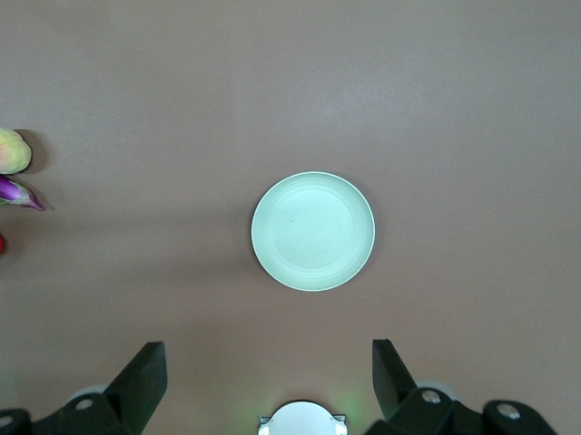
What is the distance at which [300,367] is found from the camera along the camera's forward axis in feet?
2.378

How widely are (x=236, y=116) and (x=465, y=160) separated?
0.421 metres

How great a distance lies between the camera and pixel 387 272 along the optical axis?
0.679 m

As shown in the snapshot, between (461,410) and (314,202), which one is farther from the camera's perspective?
(314,202)

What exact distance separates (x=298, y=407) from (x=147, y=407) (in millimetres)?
677

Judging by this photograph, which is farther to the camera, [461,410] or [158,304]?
[158,304]

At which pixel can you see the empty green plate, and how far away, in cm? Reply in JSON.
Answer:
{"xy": [312, 230], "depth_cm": 66.1}

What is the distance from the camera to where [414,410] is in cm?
9.8

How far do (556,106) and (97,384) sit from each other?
105.0 cm

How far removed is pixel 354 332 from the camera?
2.314 feet

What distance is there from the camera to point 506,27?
0.588 metres

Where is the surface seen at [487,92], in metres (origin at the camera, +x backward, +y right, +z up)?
(-0.609, 0.340, 0.221)

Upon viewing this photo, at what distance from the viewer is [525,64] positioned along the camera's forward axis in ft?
1.963

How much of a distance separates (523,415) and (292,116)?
0.587 metres

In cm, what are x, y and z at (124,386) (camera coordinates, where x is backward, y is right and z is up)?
(-11.4, -5.5, -5.5)

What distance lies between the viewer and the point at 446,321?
0.696 m

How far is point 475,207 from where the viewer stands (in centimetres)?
64.9

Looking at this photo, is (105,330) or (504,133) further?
(105,330)
